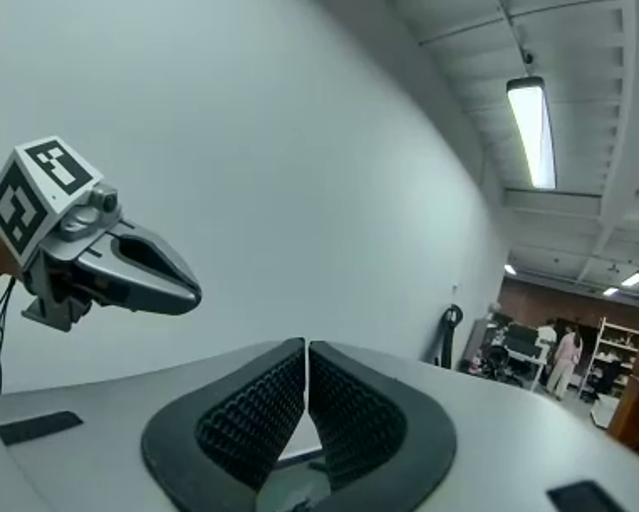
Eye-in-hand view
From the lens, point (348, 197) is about 1.04m away.
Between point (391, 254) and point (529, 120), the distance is 1.05m.
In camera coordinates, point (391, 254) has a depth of 1.33m.
